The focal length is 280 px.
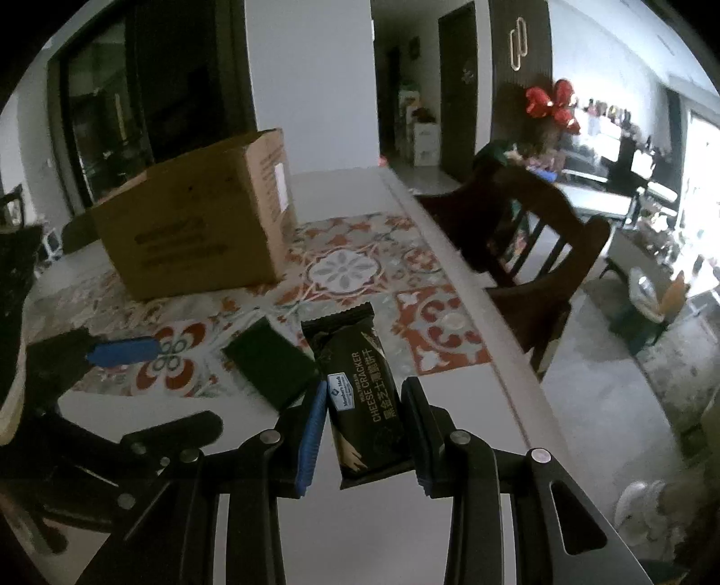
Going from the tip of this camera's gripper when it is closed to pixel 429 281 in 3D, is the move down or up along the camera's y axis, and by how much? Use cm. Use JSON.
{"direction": "up", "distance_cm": 6.5}

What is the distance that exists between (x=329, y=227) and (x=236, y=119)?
51.30 inches

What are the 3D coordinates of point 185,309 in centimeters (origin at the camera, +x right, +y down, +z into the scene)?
(-20.4, -0.1, 26.9)

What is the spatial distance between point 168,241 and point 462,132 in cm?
299.7

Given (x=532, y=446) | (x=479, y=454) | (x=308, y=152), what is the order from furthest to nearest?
(x=308, y=152) > (x=532, y=446) > (x=479, y=454)

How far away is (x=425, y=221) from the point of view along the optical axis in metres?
0.376

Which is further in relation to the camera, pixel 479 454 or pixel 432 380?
pixel 432 380

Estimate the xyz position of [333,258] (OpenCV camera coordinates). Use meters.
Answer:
(-0.036, -0.060, 0.319)

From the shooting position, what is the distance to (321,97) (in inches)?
40.16

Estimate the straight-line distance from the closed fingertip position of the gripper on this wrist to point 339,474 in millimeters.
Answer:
68

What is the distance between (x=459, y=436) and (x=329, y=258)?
0.897 ft

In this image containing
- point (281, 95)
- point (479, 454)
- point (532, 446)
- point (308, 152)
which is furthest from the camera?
point (308, 152)

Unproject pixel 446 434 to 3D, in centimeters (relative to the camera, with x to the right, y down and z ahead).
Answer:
(2.5, 3.9, 7.8)

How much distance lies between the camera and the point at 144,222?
211 mm

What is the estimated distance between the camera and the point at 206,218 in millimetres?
223

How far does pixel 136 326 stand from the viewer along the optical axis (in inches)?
9.98

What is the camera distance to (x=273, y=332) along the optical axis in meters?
0.225

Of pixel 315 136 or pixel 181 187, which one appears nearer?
pixel 181 187

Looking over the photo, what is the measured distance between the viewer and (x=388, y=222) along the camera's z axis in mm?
378

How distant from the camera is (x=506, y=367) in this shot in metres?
0.193

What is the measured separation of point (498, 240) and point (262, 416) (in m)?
0.530

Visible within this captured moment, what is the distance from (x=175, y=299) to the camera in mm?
285

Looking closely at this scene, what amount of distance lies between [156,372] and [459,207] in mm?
591

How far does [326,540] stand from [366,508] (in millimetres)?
31

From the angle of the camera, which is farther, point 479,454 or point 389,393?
point 389,393

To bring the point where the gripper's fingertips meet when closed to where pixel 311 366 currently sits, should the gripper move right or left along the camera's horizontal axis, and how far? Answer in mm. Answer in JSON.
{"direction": "left", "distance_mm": 40}

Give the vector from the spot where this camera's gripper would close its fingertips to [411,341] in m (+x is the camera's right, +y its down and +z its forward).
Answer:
(0.037, -0.011, 0.092)
